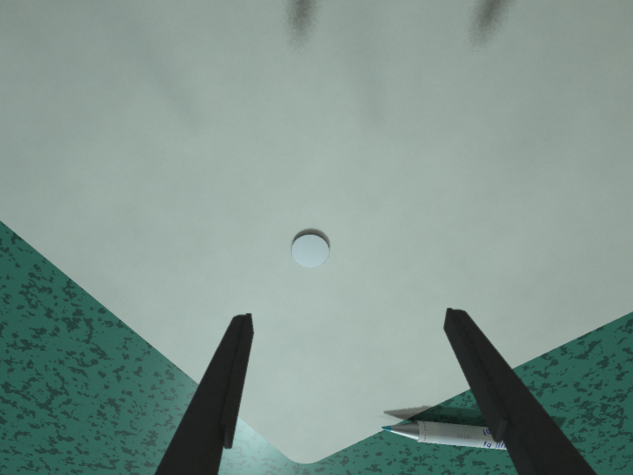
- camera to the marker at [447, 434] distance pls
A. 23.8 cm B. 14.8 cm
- A
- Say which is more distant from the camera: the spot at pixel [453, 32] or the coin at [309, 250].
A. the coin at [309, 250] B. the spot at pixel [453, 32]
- A
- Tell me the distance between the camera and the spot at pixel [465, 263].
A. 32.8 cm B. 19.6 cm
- B
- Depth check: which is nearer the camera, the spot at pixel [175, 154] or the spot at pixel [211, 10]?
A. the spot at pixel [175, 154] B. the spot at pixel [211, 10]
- B
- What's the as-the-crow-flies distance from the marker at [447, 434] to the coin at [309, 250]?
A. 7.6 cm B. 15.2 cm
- B
